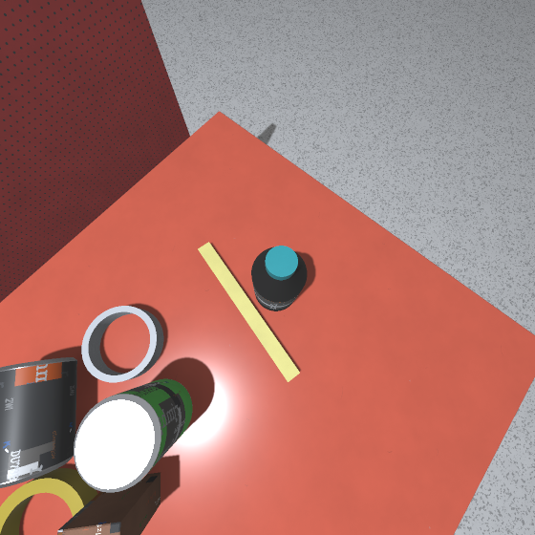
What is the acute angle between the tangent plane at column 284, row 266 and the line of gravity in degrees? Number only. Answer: 90
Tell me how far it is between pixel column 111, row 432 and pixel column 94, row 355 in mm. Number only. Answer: 140
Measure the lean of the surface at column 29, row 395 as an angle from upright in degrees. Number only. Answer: 59
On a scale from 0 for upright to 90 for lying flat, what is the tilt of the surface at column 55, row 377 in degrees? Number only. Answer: 26
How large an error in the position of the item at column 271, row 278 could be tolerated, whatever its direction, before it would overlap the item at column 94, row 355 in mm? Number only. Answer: 133
